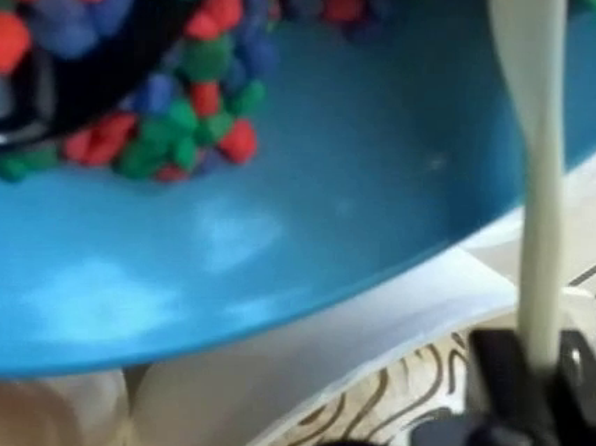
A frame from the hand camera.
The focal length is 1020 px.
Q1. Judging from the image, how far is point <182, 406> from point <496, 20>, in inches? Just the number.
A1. 5.3

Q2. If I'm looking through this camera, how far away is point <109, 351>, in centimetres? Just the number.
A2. 12.8

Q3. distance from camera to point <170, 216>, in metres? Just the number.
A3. 0.142

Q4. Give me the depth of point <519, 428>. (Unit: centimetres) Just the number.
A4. 13.1

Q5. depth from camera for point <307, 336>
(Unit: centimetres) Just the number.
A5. 23.2

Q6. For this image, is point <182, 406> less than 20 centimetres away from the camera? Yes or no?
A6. no

